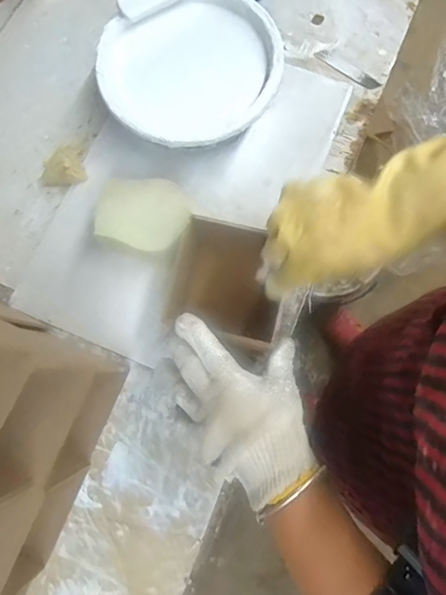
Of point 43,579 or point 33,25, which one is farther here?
point 33,25

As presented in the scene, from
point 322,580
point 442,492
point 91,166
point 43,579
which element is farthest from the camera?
point 91,166

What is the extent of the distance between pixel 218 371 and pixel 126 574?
0.274 m

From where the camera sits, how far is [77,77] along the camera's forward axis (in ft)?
1.928

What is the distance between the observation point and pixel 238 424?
13.52 inches

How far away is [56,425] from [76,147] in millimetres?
371

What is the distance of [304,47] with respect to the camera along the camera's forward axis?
1.871 feet

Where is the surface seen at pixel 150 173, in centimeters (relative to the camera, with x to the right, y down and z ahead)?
(-9.3, -16.1, 53.2)

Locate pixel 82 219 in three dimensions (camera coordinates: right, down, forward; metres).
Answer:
(-0.183, -0.103, 0.543)

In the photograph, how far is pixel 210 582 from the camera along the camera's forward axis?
1081 millimetres

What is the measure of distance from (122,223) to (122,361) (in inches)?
6.41

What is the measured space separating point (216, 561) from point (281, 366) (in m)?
0.934

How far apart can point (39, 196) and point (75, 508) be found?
0.385m

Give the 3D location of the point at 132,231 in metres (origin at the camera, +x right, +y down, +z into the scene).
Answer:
(-0.103, -0.076, 0.473)

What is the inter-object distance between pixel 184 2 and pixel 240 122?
181mm

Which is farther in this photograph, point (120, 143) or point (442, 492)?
point (120, 143)

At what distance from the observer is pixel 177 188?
47.8 cm

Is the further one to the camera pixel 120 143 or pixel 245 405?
pixel 120 143

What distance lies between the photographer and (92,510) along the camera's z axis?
1.577ft

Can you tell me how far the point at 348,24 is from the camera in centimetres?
57.3

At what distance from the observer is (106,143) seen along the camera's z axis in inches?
21.85

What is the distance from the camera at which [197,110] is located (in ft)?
1.604

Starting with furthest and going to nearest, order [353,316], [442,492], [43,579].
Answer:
[353,316], [43,579], [442,492]
